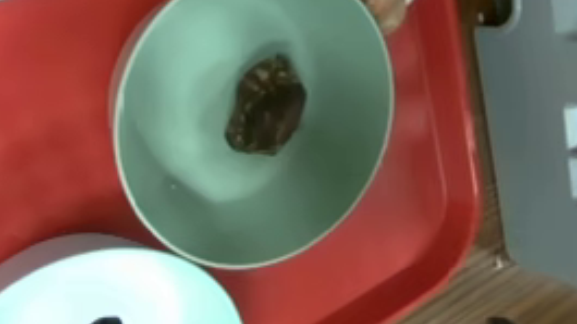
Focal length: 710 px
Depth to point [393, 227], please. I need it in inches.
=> About 15.0 inches
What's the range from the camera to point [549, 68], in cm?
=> About 34.5 centimeters
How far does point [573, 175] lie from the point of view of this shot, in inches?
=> About 14.3 inches
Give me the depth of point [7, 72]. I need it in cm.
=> About 26.1 centimeters
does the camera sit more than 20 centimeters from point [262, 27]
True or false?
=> True
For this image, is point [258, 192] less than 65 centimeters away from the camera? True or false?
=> True
